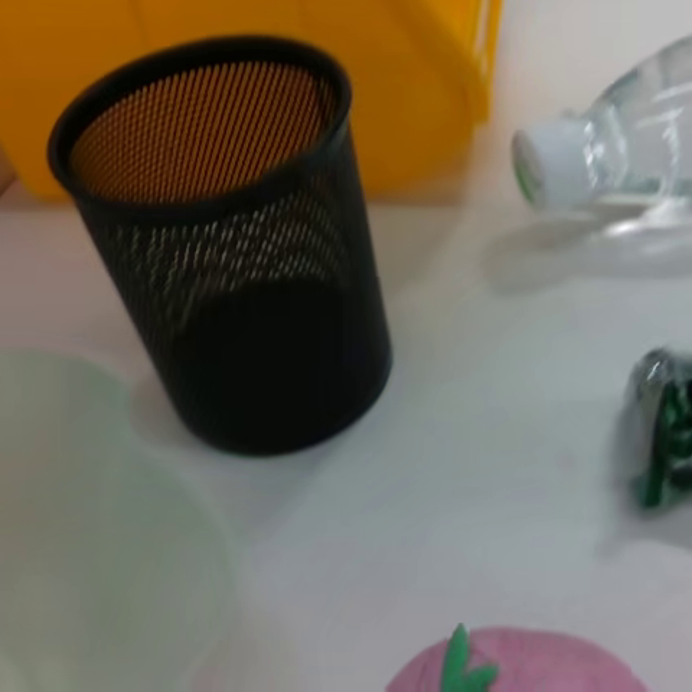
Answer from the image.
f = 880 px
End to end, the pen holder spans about 0.128 meters.
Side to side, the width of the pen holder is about 0.077 meters.
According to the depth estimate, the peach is 0.222 meters from the camera.
